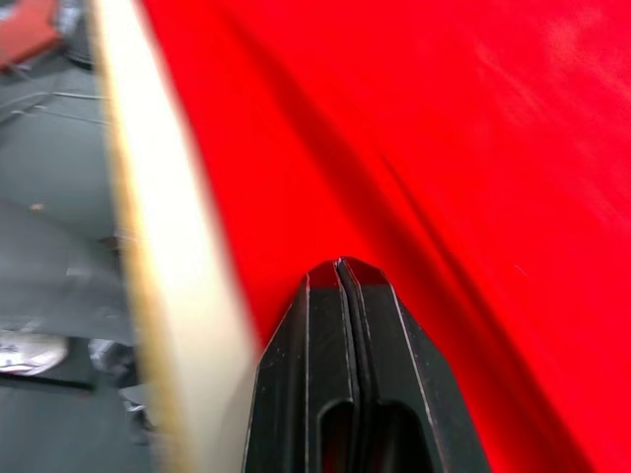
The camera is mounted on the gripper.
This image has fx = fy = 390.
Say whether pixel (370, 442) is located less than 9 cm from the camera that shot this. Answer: yes
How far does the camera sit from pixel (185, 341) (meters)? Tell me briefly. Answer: The camera sees pixel (185, 341) at a depth of 0.091 m.
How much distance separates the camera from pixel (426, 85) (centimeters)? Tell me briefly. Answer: The distance from the camera to pixel (426, 85) is 12.9 cm.
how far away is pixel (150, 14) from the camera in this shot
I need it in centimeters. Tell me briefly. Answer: Relative to the camera, pixel (150, 14) sits at a depth of 15.7 cm.
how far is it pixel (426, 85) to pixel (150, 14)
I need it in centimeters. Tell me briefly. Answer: Pixel (426, 85) and pixel (150, 14) sit about 11.6 cm from each other.
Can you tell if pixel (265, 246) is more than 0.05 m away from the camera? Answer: yes
